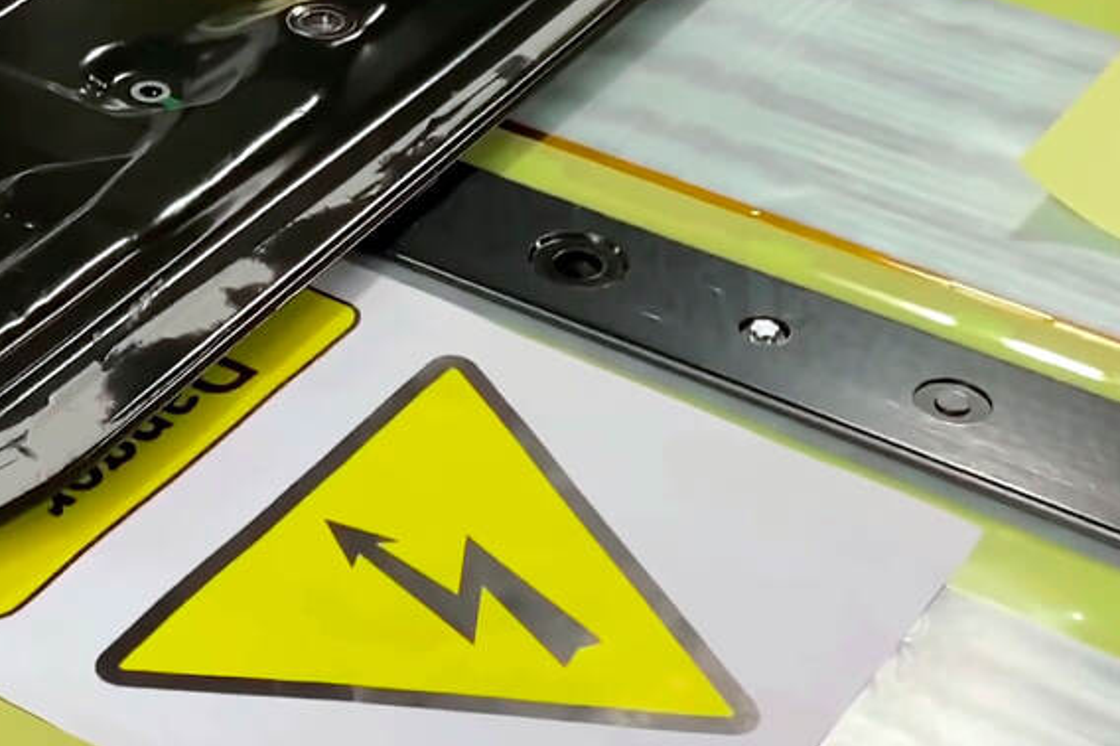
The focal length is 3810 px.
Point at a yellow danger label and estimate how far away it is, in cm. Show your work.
Pixel: (438, 587)
Opposite edges: (192, 573), (683, 620)
Span in pixels = √((683 - 192)² + (620 - 573)²) = 493 px
Actual span ≈ 13.2 cm
Depth = focal length · actual span / span in pixels = 3810 · 13.2 / 493 = 102.0 cm
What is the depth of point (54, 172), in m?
1.112
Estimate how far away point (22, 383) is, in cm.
103.7
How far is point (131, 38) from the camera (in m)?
1.184
